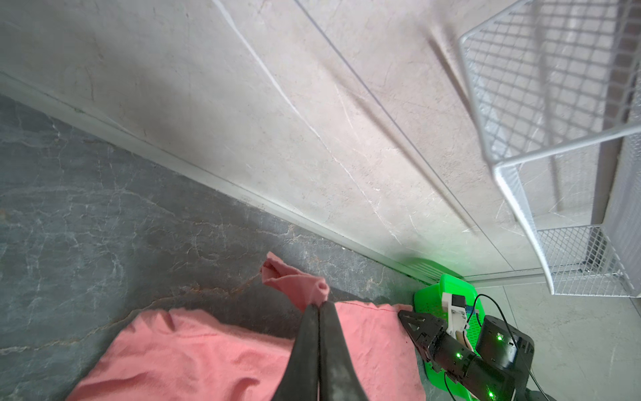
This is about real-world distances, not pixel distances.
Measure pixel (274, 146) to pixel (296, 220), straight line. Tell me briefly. Straight-line distance, pixel (274, 146) to pixel (296, 220): 0.154 meters.
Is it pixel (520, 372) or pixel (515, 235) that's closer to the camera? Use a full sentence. Of pixel (515, 235) and pixel (520, 372), the one nearer the lens is pixel (520, 372).
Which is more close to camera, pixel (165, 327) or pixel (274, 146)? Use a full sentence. Comparing pixel (165, 327) and pixel (274, 146), the smaller distance from the camera belongs to pixel (165, 327).
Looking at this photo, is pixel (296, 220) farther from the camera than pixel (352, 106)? Yes
